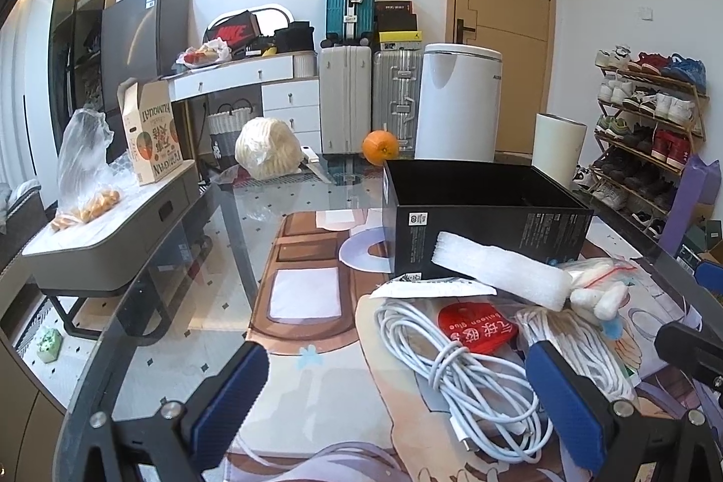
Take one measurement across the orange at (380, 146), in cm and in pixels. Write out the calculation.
Real span ≈ 6.5 cm
Endpoints: (363, 155), (397, 138)
Span in pixels = √((397 - 363)² + (155 - 138)²) = 38 px
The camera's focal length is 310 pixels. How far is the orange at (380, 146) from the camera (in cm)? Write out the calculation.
Depth = focal length · real span / span in pixels = 310 · 6.5 / 38 = 53.0 cm
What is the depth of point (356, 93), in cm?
156.6
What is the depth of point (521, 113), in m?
2.219
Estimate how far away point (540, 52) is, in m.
1.906
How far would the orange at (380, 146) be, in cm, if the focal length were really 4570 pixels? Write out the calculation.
Depth = focal length · real span / span in pixels = 4570 · 6.5 / 38 = 781.7 cm
